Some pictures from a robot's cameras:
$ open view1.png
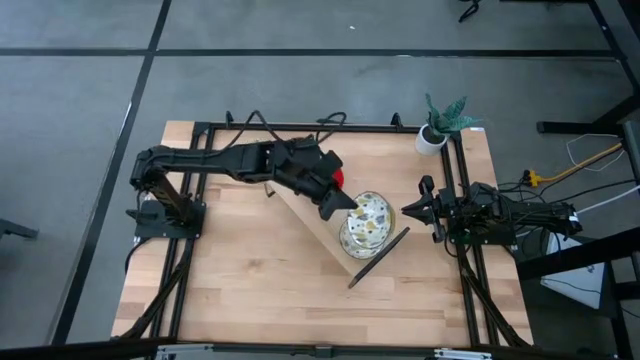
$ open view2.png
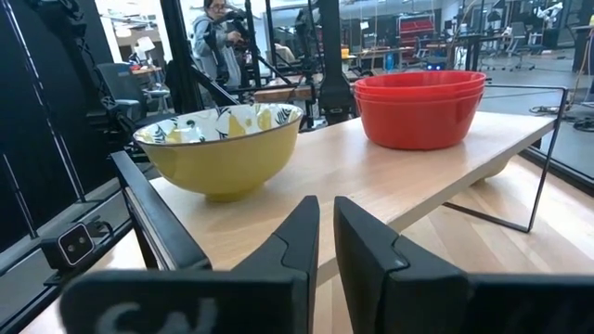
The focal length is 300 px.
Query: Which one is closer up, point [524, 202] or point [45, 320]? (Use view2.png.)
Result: point [45, 320]
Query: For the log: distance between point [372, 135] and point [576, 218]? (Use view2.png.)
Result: around 31.3 cm
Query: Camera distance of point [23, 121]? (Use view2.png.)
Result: around 192.8 cm
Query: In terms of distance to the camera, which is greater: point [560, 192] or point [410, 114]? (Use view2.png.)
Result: point [560, 192]
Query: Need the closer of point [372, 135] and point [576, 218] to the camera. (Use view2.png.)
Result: point [372, 135]
